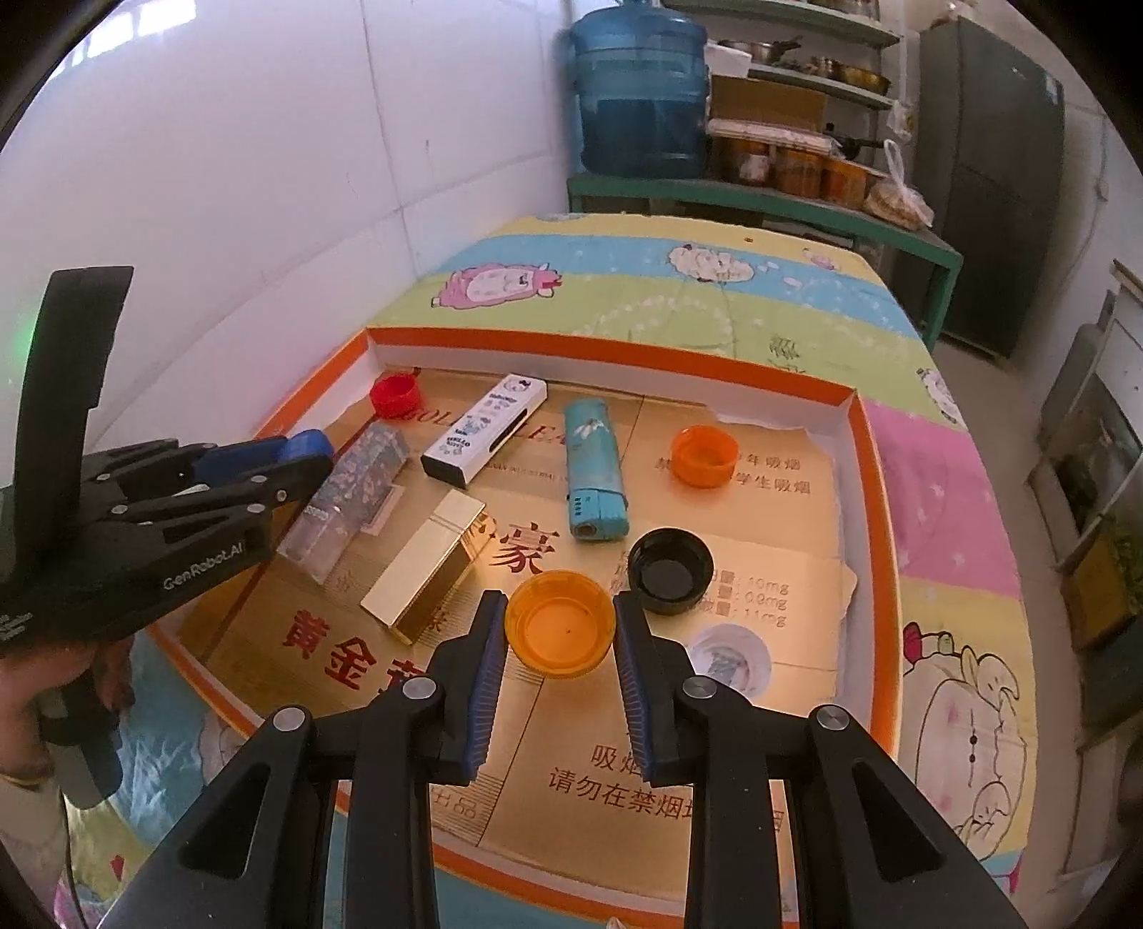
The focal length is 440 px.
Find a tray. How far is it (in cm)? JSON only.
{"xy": [861, 458], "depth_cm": 16.5}
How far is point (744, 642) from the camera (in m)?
0.128
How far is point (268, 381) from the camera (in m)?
0.282
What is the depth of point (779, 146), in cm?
58.1
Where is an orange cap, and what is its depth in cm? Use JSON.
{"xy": [559, 622], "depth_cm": 11.8}
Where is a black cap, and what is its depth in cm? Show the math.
Pixel: (670, 559)
Edges: (627, 572), (714, 572)
Size in the image = 714 - 627 = 87 px
Actual size: about 3.1 cm
Depth = focal length * actual size / size in the image = 440 * 3.1 / 87 = 15.7 cm
